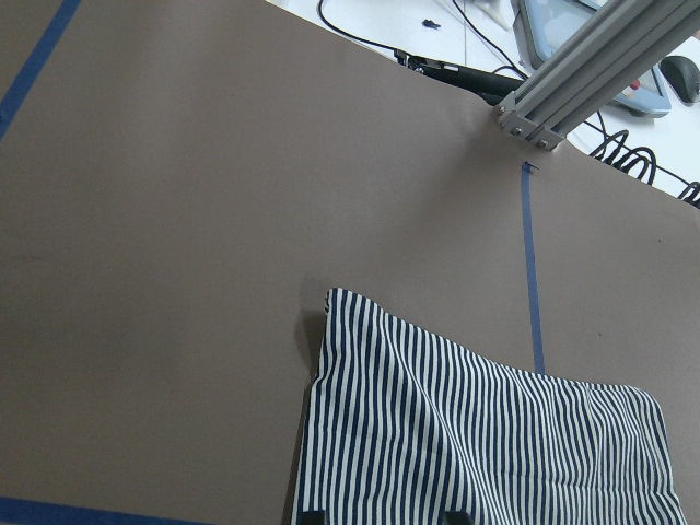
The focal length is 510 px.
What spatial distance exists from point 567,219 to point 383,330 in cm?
26.0

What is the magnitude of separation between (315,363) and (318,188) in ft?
0.432

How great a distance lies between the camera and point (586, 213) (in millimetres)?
507

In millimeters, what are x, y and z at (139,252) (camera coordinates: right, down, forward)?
(-124, -8, 300)

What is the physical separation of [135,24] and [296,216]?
0.598ft

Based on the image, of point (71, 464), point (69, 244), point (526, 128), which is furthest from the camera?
point (526, 128)

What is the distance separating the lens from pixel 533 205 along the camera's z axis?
0.476 m

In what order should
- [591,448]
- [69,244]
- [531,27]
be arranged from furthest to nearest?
1. [531,27]
2. [591,448]
3. [69,244]

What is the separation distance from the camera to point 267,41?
41.6 centimetres

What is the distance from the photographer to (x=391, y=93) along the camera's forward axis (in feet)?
1.494

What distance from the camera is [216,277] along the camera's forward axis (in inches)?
12.37

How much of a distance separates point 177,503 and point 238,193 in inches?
7.57

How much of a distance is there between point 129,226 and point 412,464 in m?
0.223

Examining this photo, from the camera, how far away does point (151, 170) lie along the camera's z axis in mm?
325

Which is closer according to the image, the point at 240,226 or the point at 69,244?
the point at 69,244

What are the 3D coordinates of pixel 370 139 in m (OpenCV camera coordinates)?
(0.016, -0.104, 0.420)

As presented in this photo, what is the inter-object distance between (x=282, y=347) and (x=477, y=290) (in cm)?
17.1

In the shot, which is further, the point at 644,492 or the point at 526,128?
the point at 526,128

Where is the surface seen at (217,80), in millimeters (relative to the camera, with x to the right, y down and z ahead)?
(-99, -137, 377)

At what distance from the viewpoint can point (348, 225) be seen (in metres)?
0.375

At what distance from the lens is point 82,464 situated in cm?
24.6

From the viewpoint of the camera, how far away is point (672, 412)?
1.449 feet

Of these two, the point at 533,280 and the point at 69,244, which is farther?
the point at 533,280
